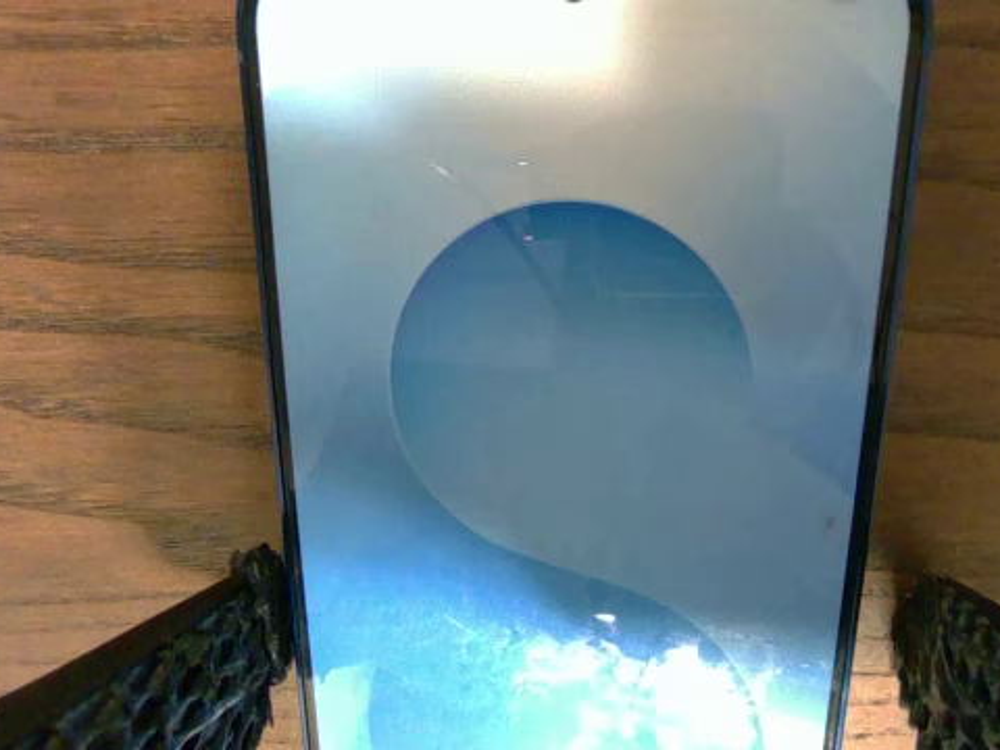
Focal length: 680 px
**Question:** Needed: the hand-frame displacement taking the fingertips to the phone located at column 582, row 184.
**Answer:** 0.0 cm to the left, 5.8 cm up and 0.7 cm forward, relative to the hand.

